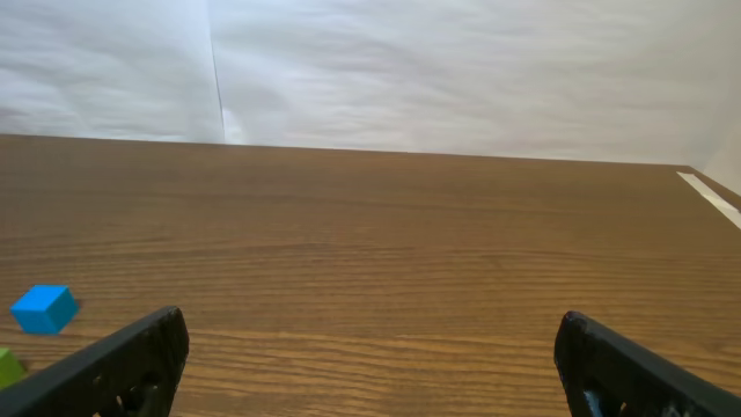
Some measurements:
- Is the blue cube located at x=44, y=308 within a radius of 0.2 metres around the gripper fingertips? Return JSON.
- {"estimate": false}
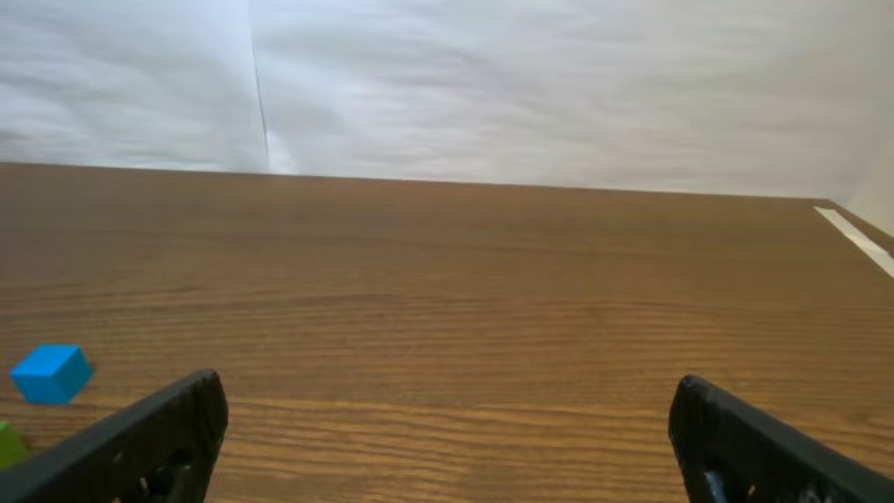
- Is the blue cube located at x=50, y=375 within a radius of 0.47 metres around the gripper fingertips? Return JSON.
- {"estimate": true}
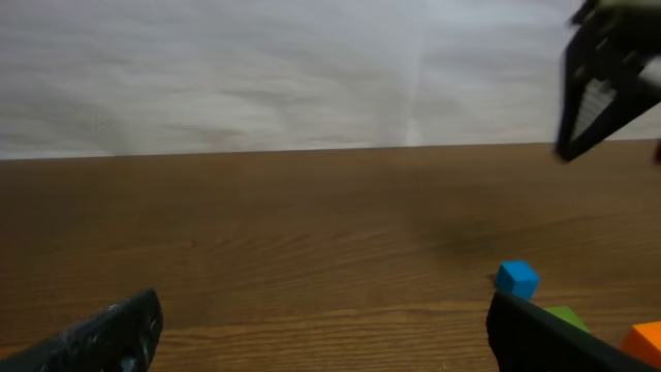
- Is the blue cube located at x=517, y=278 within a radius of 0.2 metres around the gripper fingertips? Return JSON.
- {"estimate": false}
